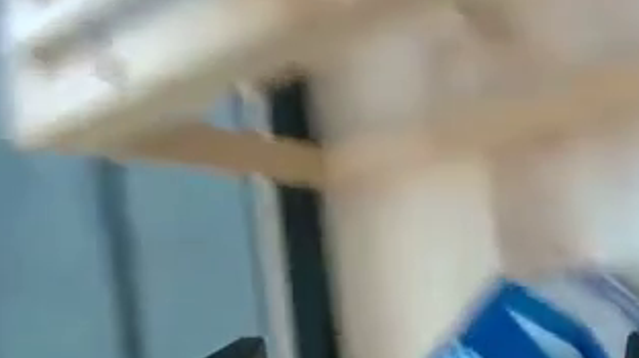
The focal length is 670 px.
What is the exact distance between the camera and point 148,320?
1280 mm

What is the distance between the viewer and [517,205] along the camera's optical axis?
268 millimetres

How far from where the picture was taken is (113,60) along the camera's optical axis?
19.7cm

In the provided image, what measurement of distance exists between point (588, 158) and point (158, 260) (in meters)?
1.104

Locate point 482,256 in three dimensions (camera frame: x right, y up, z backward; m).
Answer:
(0.069, -0.033, -0.275)

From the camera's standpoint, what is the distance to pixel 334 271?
1.066ft

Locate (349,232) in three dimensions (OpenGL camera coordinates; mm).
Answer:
(15, -26, -321)

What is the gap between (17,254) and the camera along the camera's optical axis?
159.5 cm

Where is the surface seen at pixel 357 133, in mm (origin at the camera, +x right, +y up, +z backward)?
(19, 21, -322)

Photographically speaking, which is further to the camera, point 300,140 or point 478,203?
point 300,140

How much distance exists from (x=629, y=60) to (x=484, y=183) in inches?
2.89

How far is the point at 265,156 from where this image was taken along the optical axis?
0.315m

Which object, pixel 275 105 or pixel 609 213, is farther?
pixel 275 105

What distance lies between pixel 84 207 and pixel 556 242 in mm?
1313

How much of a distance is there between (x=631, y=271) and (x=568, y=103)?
70mm

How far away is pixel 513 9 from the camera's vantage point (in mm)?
279

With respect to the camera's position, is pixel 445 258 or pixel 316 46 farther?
pixel 445 258

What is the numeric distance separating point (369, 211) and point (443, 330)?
6.7cm

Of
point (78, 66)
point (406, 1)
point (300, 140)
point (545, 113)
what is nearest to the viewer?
point (406, 1)

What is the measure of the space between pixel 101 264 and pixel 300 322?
1142 mm

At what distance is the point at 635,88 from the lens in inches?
9.49

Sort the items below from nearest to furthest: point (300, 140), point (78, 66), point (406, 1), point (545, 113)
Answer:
point (406, 1) → point (78, 66) → point (545, 113) → point (300, 140)

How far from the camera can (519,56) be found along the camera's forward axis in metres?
0.275
